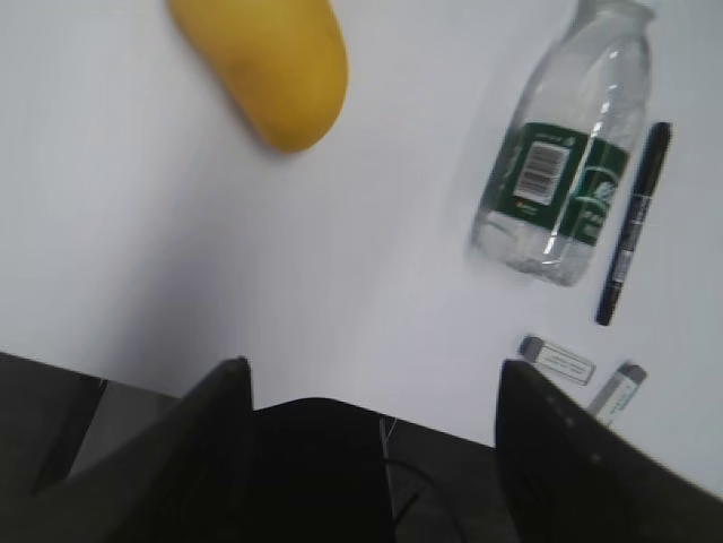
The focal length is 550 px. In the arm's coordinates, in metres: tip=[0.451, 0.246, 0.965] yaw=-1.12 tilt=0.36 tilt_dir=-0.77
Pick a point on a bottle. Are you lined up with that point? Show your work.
Bottle: pixel (578, 119)
Spot straight below the gripper: (250, 234)
Offset right in the image: about 0.163 m
Offset up in the image: about 0.060 m
Image right, in the arm's axes = (cos(yaw), sin(yaw)) = (cos(-1.12), sin(-1.12)) = (0.436, -0.900)
Image up, in the arm's axes = (-sin(yaw), cos(yaw)) = (0.900, 0.436)
Move = offset right * image right + offset up * image up = 0.163 * (0.436, -0.900) + 0.060 * (0.900, 0.436) = (0.125, -0.121) m
Goal = tip + move = (0.451, 0.246) + (0.125, -0.121) = (0.576, 0.125) m
Length of the move = sqrt(0.125^2 + (-0.121)^2) = 0.174 m
Lined up (within 0.02 m)? 0.174 >= 0.02, so no
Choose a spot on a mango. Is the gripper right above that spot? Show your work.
Mango: pixel (277, 51)
Spot straight below the gripper: (250, 234)
Offset right in the image: about 0.009 m
Offset up in the image: about 0.088 m
Image right, in the arm's axes = (cos(yaw), sin(yaw)) = (cos(-1.12), sin(-1.12)) = (0.436, -0.900)
Image up, in the arm's axes = (-sin(yaw), cos(yaw)) = (0.900, 0.436)
Move = offset right * image right + offset up * image up = 0.009 * (0.436, -0.900) + 0.088 * (0.900, 0.436) = (0.083, 0.030) m
Goal = tip + move = (0.451, 0.246) + (0.083, 0.030) = (0.534, 0.276) m
Length of the move = sqrt(0.083^2 + 0.030^2) = 0.088 m
Lined up (within 0.02 m)? 0.088 >= 0.02, so no
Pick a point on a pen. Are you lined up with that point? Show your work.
Pen: pixel (659, 140)
Spot straight below the gripper: (250, 234)
Offset right in the image: about 0.260 m
Offset up in the image: about 0.046 m
Image right, in the arm's axes = (cos(yaw), sin(yaw)) = (cos(-1.12), sin(-1.12)) = (0.436, -0.900)
Image up, in the arm's axes = (-sin(yaw), cos(yaw)) = (0.900, 0.436)
Move = offset right * image right + offset up * image up = 0.260 * (0.436, -0.900) + 0.046 * (0.900, 0.436) = (0.155, -0.214) m
Goal = tip + move = (0.451, 0.246) + (0.155, -0.214) = (0.606, 0.032) m
Length of the move = sqrt(0.155^2 + (-0.214)^2) = 0.264 m
Lined up (within 0.02 m)? 0.264 >= 0.02, so no
